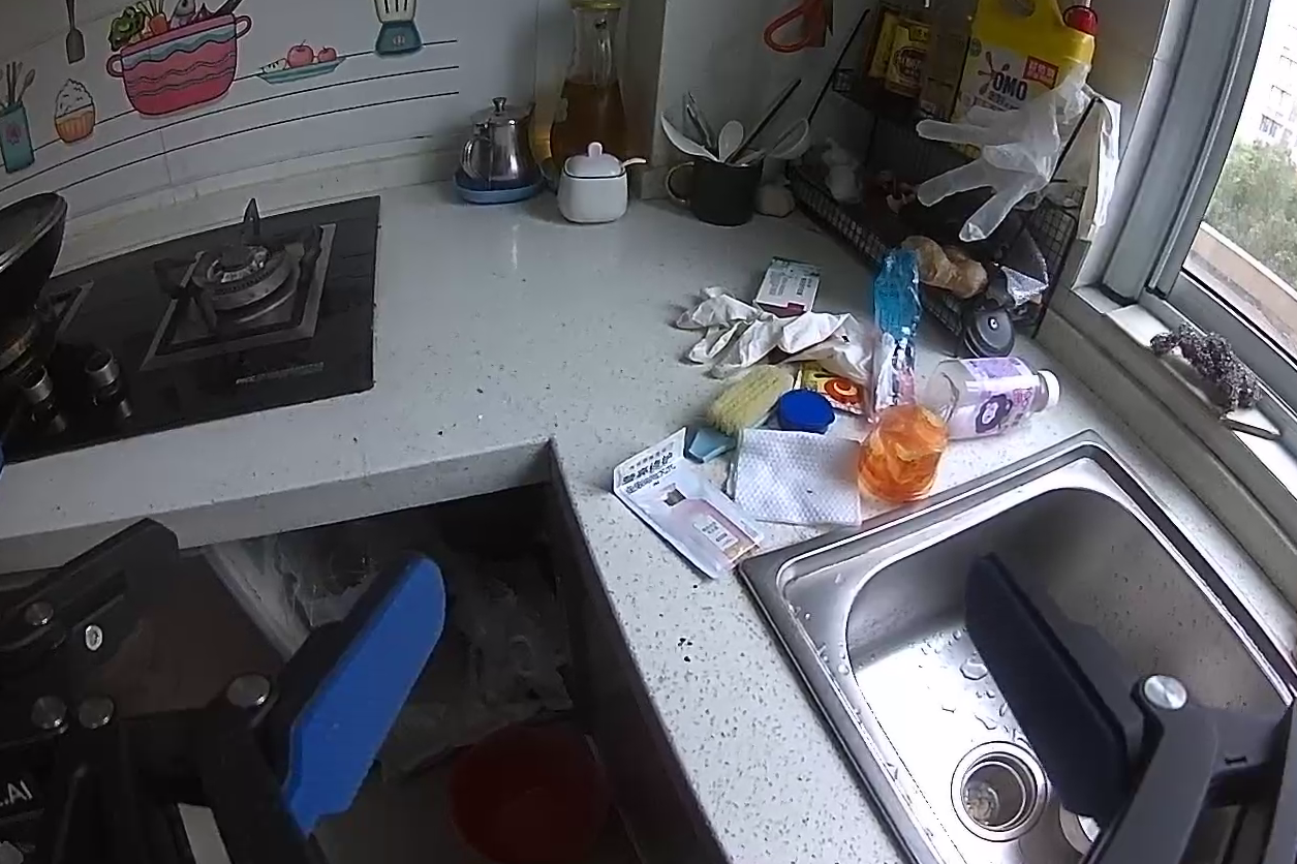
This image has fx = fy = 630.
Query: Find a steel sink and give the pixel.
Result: (x=803, y=569)
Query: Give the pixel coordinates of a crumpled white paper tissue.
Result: (x=795, y=482)
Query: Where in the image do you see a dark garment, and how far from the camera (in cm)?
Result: No dark garment visible.
